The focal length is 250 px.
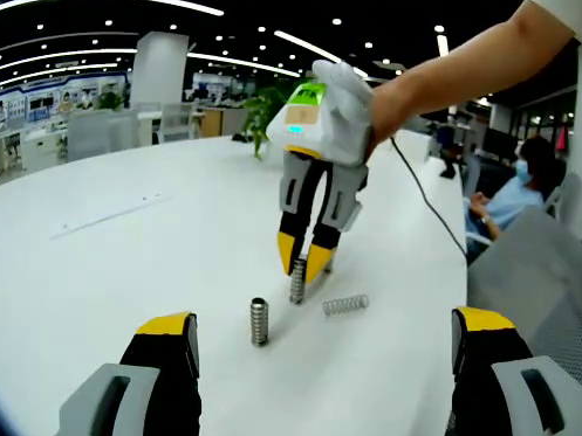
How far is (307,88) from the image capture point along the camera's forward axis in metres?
0.169

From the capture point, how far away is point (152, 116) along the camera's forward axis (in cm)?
242.1

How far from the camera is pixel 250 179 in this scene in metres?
0.668

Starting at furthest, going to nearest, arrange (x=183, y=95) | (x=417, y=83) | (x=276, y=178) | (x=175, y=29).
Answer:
(x=183, y=95) → (x=175, y=29) → (x=276, y=178) → (x=417, y=83)

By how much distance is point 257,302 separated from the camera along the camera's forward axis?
203mm

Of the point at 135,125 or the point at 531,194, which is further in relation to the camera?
the point at 135,125

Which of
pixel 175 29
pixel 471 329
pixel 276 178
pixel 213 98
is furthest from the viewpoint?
pixel 213 98

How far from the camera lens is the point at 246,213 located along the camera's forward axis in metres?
0.484

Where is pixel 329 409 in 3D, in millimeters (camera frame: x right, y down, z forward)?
(26, 164, 163)

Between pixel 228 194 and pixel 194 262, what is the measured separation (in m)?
0.261

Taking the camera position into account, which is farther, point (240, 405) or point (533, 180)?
point (533, 180)

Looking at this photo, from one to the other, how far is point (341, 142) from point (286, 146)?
0.042 meters

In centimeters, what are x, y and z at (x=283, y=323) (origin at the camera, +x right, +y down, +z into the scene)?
(-1.0, 11.5, 25.4)

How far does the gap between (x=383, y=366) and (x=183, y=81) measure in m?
6.247

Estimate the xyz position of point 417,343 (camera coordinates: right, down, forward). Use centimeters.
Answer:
(13.6, 14.4, 22.6)

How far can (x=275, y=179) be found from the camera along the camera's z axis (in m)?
0.693

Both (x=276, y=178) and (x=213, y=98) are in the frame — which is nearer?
(x=276, y=178)

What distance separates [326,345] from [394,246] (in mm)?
256

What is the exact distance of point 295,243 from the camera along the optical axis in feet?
0.849

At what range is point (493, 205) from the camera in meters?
0.906

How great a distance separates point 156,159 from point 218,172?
28.9cm

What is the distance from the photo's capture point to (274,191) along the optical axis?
0.611 metres

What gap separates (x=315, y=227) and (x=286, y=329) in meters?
0.114
